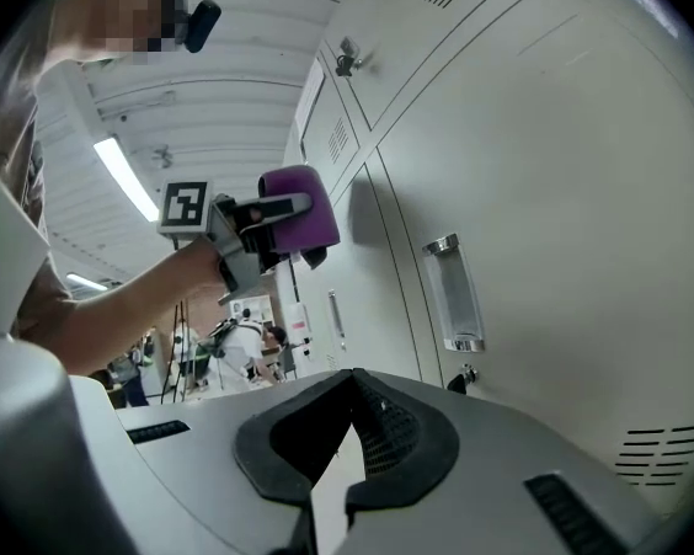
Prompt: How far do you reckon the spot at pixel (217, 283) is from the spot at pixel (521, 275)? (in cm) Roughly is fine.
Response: The distance is about 31 cm.

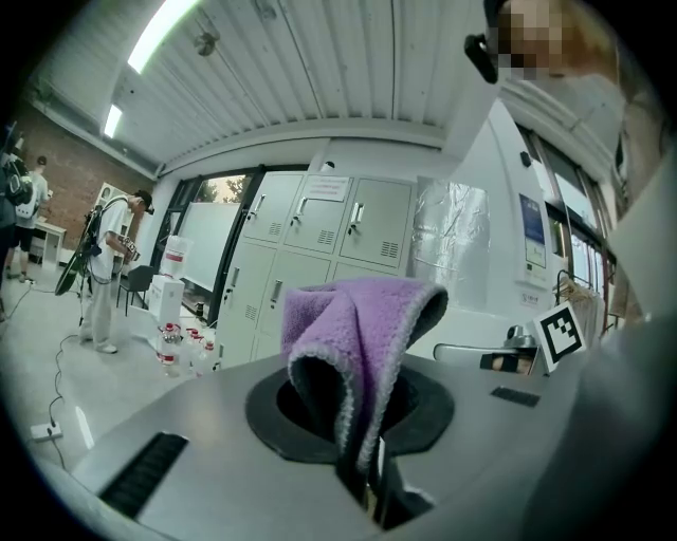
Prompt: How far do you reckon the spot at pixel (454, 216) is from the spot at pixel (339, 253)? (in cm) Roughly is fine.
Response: The distance is about 63 cm.

